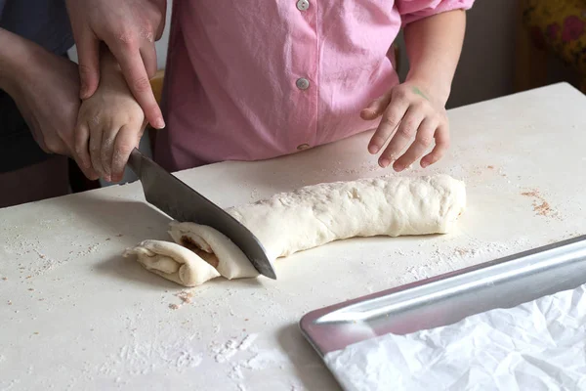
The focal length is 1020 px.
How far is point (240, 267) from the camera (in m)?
0.971
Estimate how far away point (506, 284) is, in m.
0.962
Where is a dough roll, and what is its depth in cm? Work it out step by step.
Position in the image: (316, 222)
Endpoints: (144, 260), (463, 190)
Span in pixels = sqrt((463 - 144)^2 + (260 - 190)^2) = 327 px
Real span: about 32.6 cm
Depth = focal length * real span / span in pixels = 1020 * 32.6 / 327 = 101.7 cm
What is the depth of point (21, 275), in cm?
99.1
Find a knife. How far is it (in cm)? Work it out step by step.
Position in the image: (194, 208)
Endpoints: (128, 161), (274, 273)
Span in pixels = sqrt((274 - 128)^2 + (273 - 161)^2) = 184 px
Real span: about 18.4 cm
Depth = focal length * real span / span in pixels = 1020 * 18.4 / 184 = 102.0 cm
